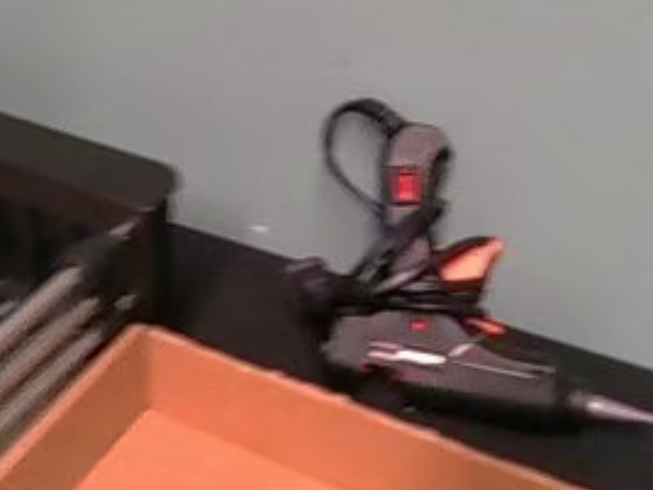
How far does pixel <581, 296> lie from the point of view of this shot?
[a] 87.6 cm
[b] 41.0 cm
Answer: b
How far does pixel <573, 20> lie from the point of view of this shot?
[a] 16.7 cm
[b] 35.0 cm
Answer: b
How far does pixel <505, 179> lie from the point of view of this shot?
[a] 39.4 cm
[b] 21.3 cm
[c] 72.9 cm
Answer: a
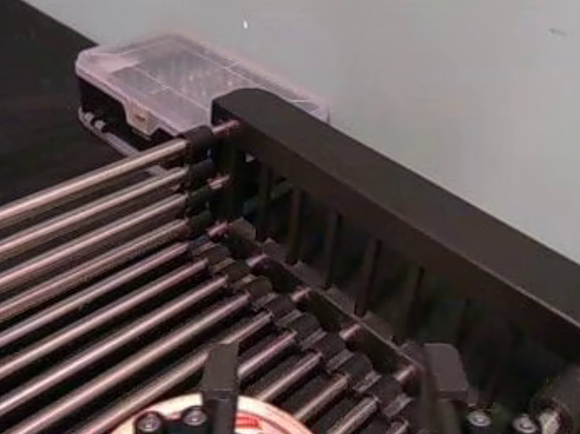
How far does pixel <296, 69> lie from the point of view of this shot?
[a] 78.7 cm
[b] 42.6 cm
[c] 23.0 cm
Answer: b
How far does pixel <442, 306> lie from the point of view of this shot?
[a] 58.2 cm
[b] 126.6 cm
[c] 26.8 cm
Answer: c
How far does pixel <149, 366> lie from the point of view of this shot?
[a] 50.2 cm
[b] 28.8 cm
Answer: b
